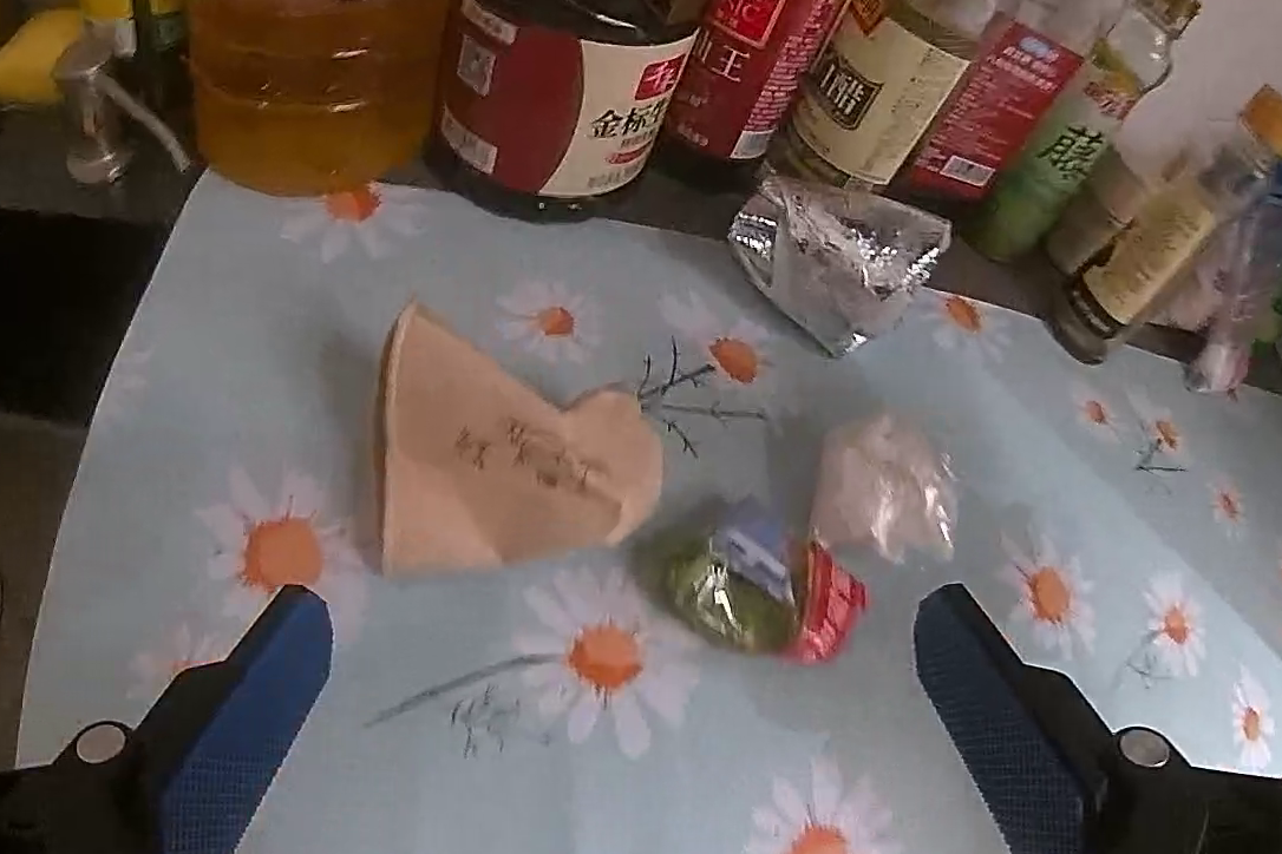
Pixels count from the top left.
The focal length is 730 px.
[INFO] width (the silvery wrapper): 7.7 centimetres.
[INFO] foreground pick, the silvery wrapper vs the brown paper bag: The brown paper bag.
